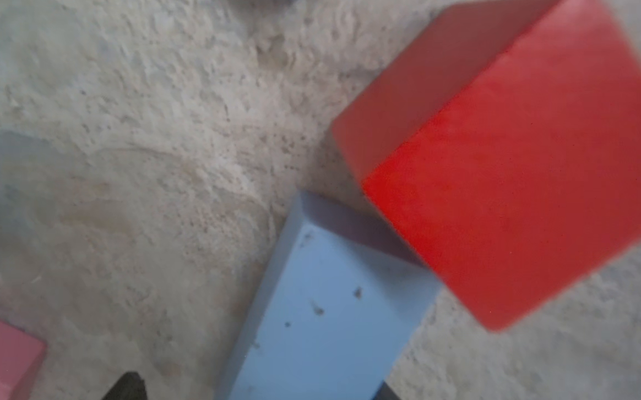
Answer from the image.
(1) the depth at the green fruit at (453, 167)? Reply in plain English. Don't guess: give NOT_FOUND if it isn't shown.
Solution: NOT_FOUND
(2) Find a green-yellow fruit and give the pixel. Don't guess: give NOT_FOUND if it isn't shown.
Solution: NOT_FOUND
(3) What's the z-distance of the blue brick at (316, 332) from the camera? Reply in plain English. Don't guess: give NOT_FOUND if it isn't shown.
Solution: The distance from the camera to the blue brick at (316, 332) is 2.9 inches.
